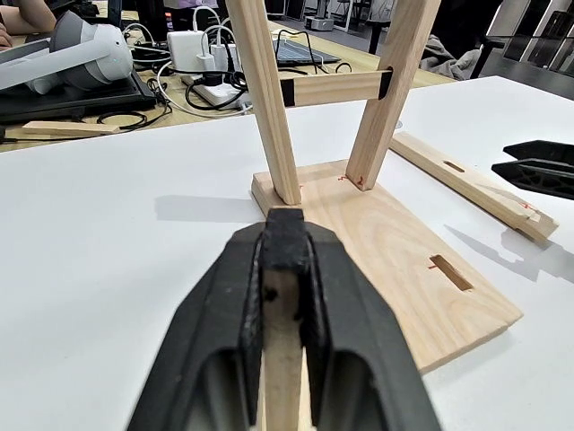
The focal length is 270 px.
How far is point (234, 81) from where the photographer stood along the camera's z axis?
519mm

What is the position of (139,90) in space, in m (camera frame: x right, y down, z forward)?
(-0.268, -0.243, 0.503)

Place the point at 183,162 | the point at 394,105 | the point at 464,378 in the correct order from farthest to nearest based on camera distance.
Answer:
the point at 183,162, the point at 394,105, the point at 464,378

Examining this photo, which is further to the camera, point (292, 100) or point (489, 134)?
point (489, 134)

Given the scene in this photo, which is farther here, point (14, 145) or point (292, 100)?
point (14, 145)

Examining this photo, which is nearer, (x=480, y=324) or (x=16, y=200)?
(x=480, y=324)

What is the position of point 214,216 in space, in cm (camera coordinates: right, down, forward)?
(-7.6, -0.6, 29.4)

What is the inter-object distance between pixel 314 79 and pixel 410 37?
93mm

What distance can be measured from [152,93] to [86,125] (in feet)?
0.445

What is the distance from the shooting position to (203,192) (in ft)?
1.057

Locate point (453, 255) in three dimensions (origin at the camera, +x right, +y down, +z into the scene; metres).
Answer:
(0.151, 0.030, 0.245)

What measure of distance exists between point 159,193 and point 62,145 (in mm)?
178

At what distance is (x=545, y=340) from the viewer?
21.7 centimetres

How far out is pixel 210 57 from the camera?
539mm

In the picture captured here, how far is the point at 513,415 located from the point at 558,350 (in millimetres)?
78

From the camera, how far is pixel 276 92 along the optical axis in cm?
21.0

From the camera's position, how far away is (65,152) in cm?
35.6

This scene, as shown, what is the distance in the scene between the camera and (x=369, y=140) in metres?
0.285

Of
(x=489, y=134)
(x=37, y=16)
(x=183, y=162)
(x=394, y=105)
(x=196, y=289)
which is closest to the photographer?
(x=196, y=289)

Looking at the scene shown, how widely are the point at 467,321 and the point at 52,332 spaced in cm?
29.8

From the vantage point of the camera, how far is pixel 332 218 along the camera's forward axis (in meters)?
0.269

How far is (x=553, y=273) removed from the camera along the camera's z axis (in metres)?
0.272

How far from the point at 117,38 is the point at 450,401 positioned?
2.090 ft
